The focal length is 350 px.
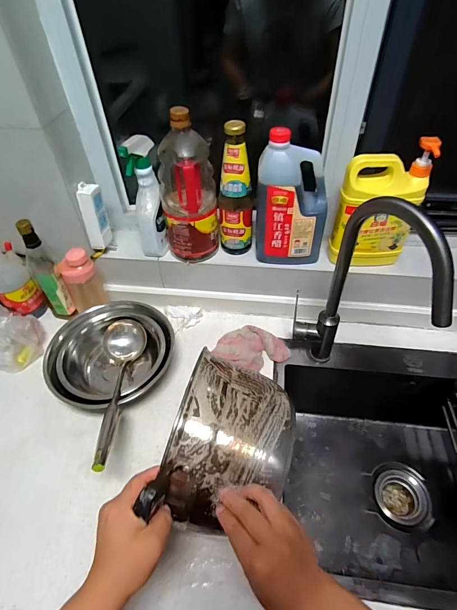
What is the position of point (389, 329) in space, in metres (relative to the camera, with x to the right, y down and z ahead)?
(0.367, 0.056, 0.793)

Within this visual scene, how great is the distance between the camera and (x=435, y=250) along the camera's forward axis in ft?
1.350

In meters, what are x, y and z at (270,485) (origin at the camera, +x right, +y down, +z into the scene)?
(0.050, 0.214, 0.414)

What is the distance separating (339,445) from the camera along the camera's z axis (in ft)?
2.737

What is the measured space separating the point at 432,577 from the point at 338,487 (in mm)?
218

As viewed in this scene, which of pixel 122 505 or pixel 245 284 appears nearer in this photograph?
pixel 122 505

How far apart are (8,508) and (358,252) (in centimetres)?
77.4

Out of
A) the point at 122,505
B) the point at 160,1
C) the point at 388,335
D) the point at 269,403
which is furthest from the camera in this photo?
the point at 160,1

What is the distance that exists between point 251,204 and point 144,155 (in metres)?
0.228

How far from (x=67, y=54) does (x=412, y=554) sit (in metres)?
1.123

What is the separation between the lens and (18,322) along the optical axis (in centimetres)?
72.6

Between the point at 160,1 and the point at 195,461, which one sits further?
the point at 160,1

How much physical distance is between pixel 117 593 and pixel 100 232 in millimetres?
615

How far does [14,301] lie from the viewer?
2.501 feet

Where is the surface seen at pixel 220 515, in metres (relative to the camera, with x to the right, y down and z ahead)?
(-0.009, 0.230, 0.382)

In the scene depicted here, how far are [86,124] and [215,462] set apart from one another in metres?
0.662

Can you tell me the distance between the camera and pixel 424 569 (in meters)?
0.671

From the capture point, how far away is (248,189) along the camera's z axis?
69.3 centimetres

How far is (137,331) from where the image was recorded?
29.39 inches

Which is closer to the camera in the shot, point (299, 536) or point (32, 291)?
point (299, 536)

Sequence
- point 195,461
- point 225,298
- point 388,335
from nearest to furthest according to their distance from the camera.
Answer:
point 195,461 → point 388,335 → point 225,298

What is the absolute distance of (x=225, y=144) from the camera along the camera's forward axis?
0.627 metres

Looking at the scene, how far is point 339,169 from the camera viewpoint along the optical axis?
0.684m
